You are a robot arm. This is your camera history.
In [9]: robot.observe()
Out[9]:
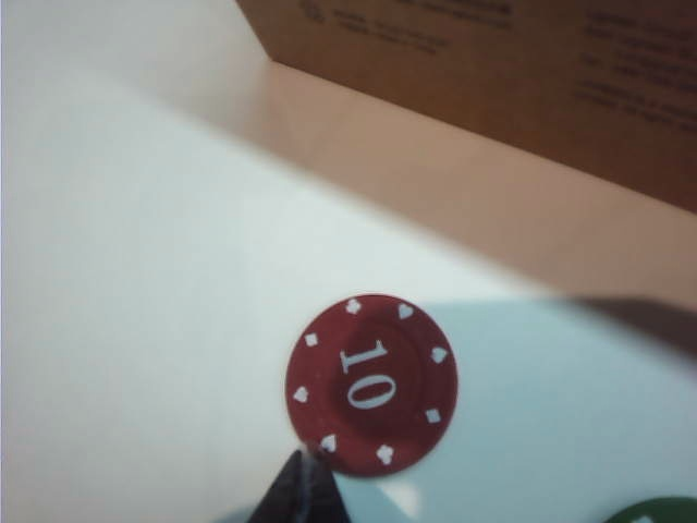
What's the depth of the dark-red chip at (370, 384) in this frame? About 0.109 metres.
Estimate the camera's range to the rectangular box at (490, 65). About 0.097 metres.
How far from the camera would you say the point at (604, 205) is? About 0.107 metres.
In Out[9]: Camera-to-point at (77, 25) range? About 0.190 metres.
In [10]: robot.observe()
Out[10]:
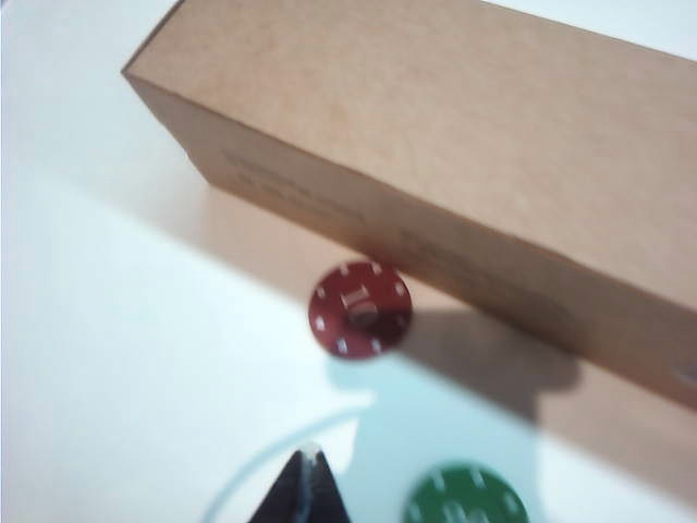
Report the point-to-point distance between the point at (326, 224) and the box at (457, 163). About 0.068 metres.
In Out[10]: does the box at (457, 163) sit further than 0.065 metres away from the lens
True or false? True.
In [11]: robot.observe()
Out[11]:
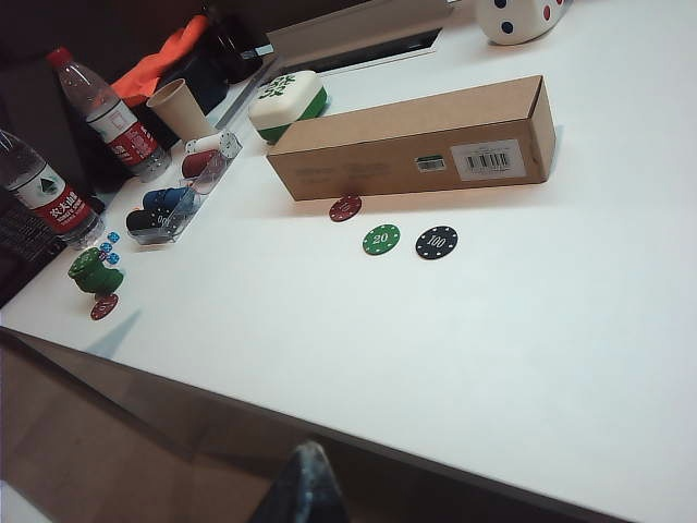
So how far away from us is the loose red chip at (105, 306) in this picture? About 0.621 metres.
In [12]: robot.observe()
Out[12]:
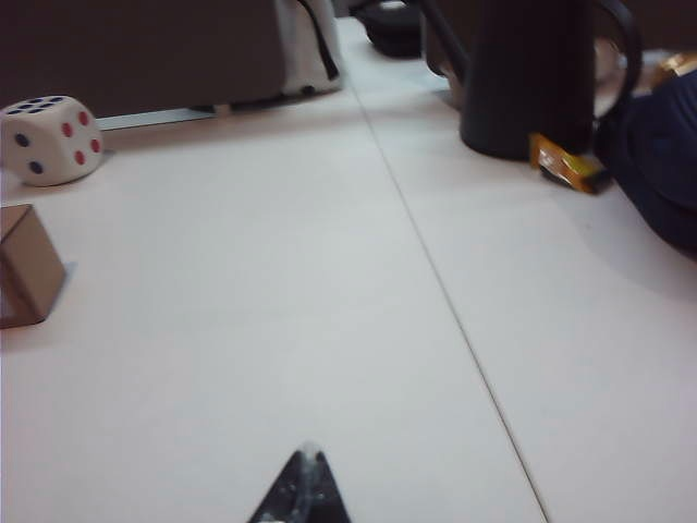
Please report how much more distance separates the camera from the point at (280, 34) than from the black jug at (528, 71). About 0.189 metres.
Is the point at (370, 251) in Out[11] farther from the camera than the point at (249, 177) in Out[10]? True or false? True.
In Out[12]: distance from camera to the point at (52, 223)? About 0.491 metres.
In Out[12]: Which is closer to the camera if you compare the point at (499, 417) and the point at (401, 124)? The point at (499, 417).
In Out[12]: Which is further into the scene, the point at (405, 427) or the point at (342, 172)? The point at (342, 172).
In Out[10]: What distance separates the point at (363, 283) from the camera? About 0.186 metres.
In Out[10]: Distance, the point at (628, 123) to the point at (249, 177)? About 0.117 metres.
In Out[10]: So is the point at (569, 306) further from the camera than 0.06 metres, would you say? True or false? True.
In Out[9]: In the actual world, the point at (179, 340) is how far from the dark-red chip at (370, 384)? About 0.053 metres.
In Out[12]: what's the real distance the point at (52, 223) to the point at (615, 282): About 0.504 metres.
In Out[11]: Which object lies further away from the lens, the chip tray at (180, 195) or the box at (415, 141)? The chip tray.
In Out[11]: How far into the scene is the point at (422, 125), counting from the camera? About 0.455 metres.
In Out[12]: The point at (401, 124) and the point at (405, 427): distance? About 0.467 metres.
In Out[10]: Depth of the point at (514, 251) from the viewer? About 0.122 metres.
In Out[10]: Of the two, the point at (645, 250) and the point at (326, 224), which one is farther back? The point at (326, 224).
